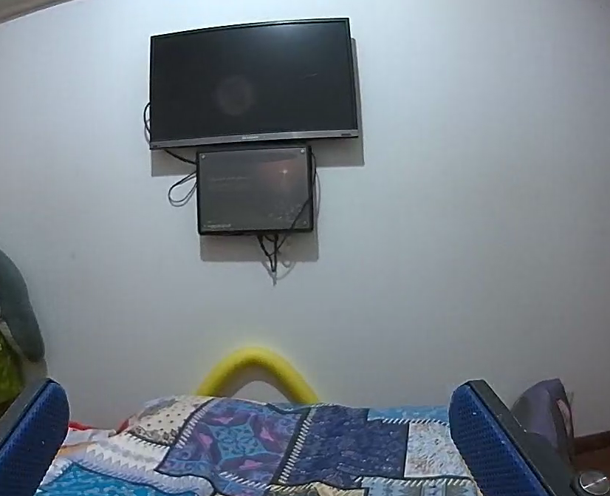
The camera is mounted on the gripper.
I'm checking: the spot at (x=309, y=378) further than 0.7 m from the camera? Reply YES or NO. YES
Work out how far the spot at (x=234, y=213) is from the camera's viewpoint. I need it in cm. roughly 149.7 cm
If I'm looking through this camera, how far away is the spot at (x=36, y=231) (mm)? roughly 1605 mm
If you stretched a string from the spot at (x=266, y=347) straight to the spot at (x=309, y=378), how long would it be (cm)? roughly 19.2 cm
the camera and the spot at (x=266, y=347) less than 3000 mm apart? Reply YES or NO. YES
